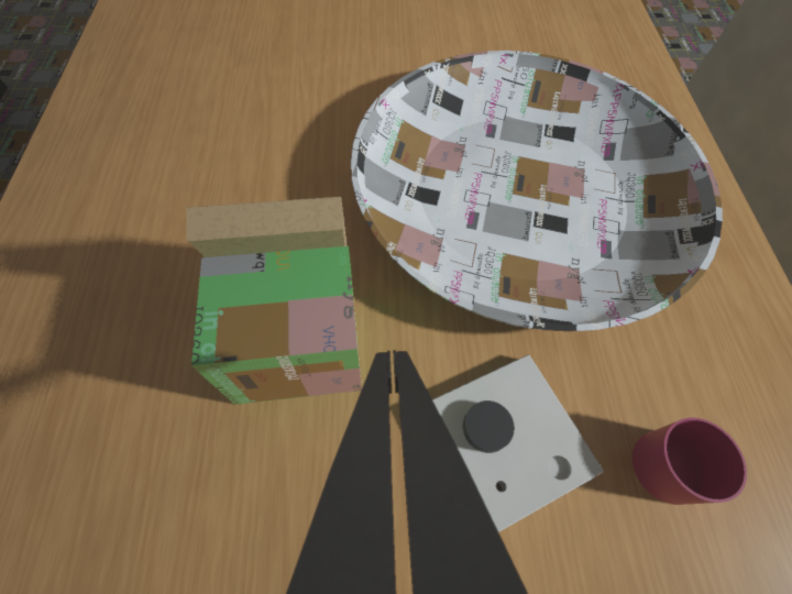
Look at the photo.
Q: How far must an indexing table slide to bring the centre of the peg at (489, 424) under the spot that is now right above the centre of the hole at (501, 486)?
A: about 2.9 centimeters
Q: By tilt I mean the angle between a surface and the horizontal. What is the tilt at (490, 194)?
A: about 0 degrees
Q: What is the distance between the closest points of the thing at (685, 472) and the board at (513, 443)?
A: about 2.1 centimeters
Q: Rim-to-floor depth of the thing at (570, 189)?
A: about 2.7 centimeters
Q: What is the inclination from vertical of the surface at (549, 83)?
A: about 58 degrees
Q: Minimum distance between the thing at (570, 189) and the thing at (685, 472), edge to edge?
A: about 5.4 centimeters
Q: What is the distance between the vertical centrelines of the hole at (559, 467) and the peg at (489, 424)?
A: about 4.1 centimeters
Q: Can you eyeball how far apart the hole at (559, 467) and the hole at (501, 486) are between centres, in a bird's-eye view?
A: about 3.3 centimeters
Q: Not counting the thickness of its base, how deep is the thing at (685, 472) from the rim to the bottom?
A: about 2.9 centimeters
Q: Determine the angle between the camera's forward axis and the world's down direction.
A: about 28 degrees
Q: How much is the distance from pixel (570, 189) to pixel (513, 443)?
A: about 19.3 centimeters
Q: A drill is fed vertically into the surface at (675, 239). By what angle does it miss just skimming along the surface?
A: about 61 degrees
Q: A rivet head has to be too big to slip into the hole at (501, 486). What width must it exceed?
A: about 0.6 centimeters
